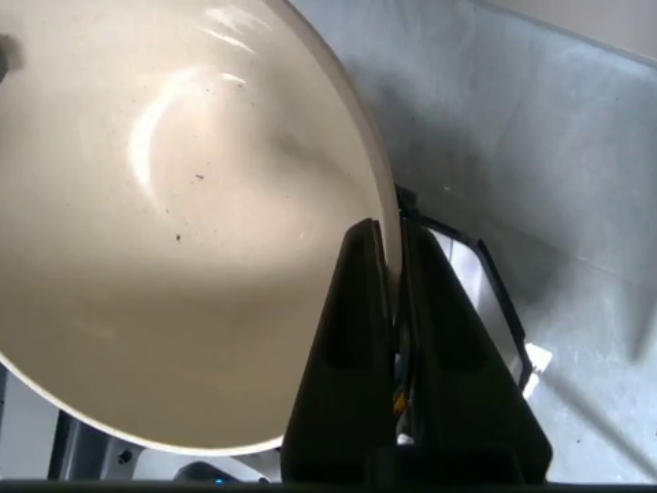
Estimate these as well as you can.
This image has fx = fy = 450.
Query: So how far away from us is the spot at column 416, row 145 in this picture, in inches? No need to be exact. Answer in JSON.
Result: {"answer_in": 26}
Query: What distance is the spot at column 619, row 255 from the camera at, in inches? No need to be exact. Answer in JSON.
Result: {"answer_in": 23}
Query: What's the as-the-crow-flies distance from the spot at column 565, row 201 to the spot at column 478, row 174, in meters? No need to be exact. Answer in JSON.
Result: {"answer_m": 0.13}
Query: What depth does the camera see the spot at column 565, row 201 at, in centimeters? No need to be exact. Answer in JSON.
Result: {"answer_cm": 60}
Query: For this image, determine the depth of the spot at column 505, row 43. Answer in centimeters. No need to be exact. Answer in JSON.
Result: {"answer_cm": 58}
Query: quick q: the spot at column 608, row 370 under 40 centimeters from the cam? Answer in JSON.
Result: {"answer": false}
